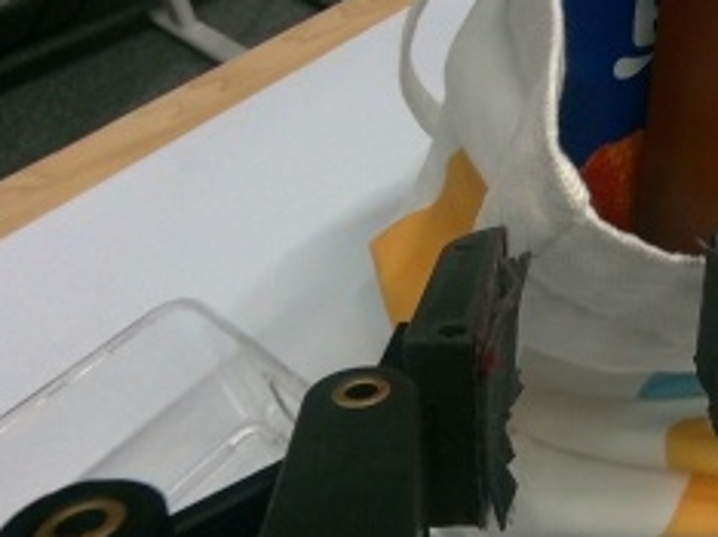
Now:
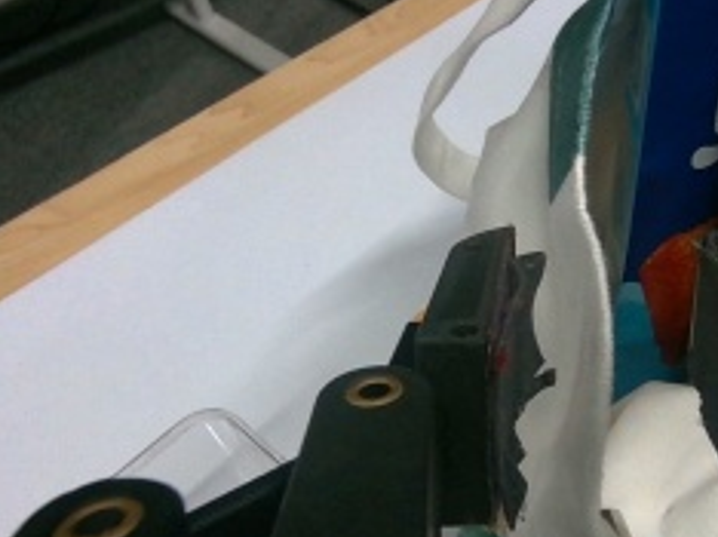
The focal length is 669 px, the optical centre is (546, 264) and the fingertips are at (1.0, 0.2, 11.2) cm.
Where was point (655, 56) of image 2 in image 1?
out of view
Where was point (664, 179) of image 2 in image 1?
[590, 87]
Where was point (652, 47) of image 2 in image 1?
out of view
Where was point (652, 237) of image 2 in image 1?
[584, 145]
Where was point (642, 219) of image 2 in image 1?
[574, 124]
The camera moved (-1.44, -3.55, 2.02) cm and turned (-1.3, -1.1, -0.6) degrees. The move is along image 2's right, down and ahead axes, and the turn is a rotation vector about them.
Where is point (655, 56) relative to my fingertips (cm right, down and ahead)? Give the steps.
In image 1: out of view, so can't triangulate
Depth: about 14.6 cm
Right of the camera = (x - centre x) * depth / focal length = (655 - 546) * 14.6 / 669 = 2.4 cm
Down from the camera = (y - centre y) * depth / focal length = (56 - 264) * 14.6 / 669 = -4.5 cm
From the fingertips = (right, down, depth) - fingertips = (2.4, -4.5, 14.6) - (1.0, 0.2, 11.2) = (1.4, -4.7, 3.4) cm
Would closing now pinch that exact spot? no
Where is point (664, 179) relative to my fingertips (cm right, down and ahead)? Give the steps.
In image 1: (590, 87)
Lens distortion: small
Corrected for the turn = (590, 87) rotated by (1.3, 1.1, 0.6) degrees = (605, 71)
Parallax in y = 71 - 179 = -108 px
Pixels from centre = 71 - 264 = -193 px
Depth = (focal length * move down - pixels from centre * move ahead) / parallax = (669 * (-3.55) - (-193) * 2.02) / (-108) = (-2374.95 - (-389.86)) / (-108) = -1985.09 / (-108) = 18.4 cm
Right of the camera = (x - centre x) * depth / focal length = (664 - 546) * 18.4 / 669 = 3.2 cm
Down from the camera = (y - centre y) * depth / focal length = (179 - 264) * 18.4 / 669 = -2.3 cm
From the fingertips = (right, down, depth) - fingertips = (3.2, -2.3, 18.4) - (1.0, 0.2, 11.2) = (2.2, -2.5, 7.2) cm
Would closing now pinch that exact spot? no
